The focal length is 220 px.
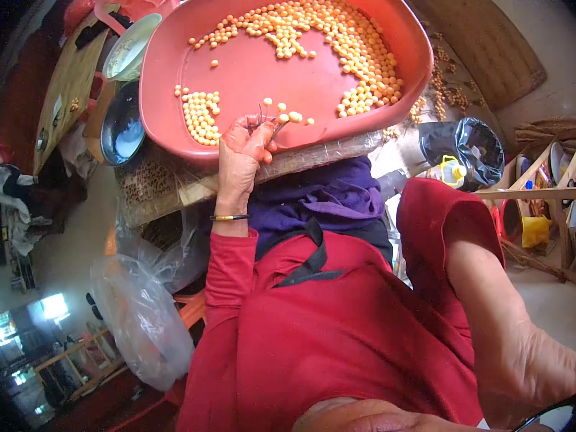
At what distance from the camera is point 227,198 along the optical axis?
28.1 cm

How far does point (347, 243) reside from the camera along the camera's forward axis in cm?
37.6

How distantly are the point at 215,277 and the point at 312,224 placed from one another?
0.182m

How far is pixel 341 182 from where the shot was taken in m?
0.396

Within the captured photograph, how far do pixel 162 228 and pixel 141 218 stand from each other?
0.308 meters

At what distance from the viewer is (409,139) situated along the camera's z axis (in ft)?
2.508

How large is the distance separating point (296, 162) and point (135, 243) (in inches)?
28.27

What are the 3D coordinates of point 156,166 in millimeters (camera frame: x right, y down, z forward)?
(-280, -105, 404)

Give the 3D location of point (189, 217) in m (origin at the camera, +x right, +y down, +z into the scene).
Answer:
(-0.299, 0.005, 0.623)

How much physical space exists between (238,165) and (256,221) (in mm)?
222

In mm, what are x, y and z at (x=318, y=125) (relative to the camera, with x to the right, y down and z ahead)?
(49, -148, 339)

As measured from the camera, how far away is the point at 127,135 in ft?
1.322

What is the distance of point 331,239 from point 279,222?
12.5cm

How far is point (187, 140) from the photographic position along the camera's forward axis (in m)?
0.362

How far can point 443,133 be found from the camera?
0.573m

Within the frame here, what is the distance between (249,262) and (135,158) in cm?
36.0

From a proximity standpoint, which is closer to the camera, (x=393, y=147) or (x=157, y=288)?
(x=157, y=288)

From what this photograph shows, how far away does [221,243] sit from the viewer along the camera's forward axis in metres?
0.311

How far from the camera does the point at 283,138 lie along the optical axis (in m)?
0.346
